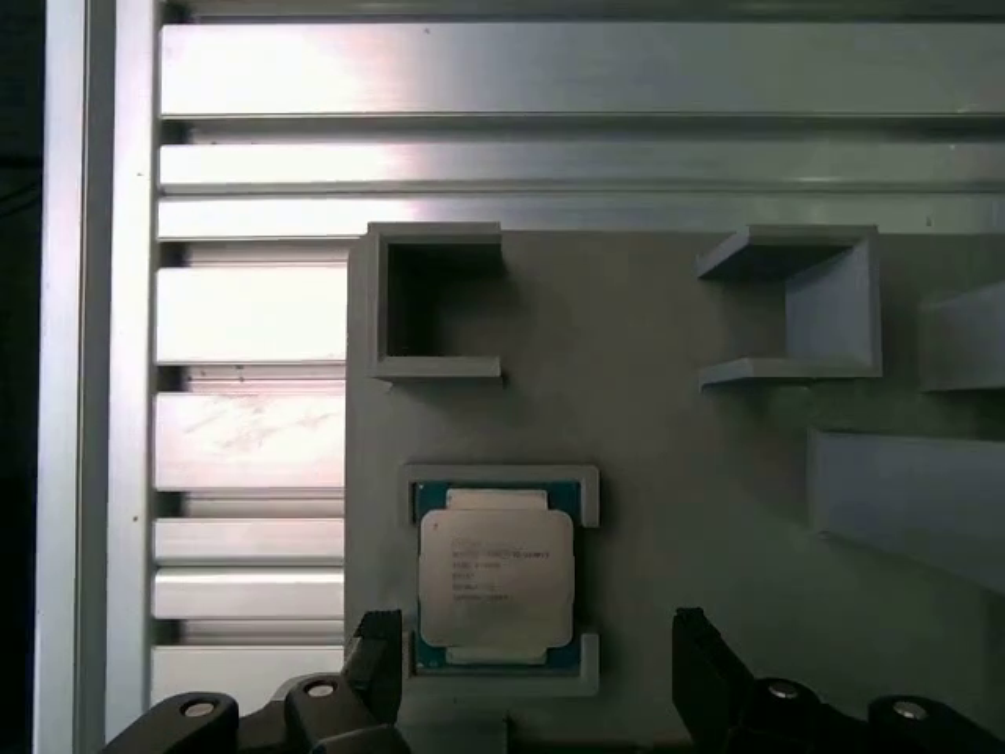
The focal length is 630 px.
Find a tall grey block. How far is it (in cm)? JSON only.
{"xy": [825, 266], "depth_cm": 16.8}
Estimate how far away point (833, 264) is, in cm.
16.4
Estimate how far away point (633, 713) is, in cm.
18.7
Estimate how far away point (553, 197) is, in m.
0.200
